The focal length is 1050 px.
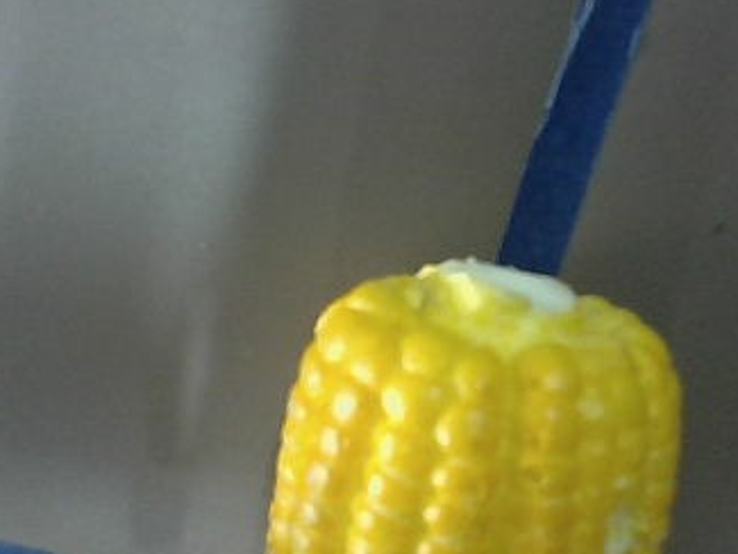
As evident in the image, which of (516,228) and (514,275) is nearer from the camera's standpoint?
(514,275)

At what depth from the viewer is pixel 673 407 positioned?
134 millimetres

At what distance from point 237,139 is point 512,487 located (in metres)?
0.067

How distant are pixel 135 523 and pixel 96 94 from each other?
0.233 feet

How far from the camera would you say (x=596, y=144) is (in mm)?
159

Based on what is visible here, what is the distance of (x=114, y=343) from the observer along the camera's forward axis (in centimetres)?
16.7

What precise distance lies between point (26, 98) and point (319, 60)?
1.74 inches

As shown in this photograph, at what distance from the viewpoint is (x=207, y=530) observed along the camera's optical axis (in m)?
0.177

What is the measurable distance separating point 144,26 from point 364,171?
0.039 metres

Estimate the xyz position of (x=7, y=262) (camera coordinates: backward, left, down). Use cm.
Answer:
(-16.2, 5.6, -0.2)

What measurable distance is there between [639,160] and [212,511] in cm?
8.9

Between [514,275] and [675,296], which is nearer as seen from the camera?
[514,275]

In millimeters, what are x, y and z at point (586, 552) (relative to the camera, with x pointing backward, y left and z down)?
(-126, -26, 32)

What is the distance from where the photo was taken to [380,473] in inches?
4.97

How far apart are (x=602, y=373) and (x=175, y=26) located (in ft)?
0.258

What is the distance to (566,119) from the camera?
157 millimetres

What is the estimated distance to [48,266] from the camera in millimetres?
163

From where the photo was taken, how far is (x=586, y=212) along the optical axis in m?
0.162

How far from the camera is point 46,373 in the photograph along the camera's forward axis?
0.168 metres

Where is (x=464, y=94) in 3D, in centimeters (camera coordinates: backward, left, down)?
(-15.6, -1.4, -2.7)
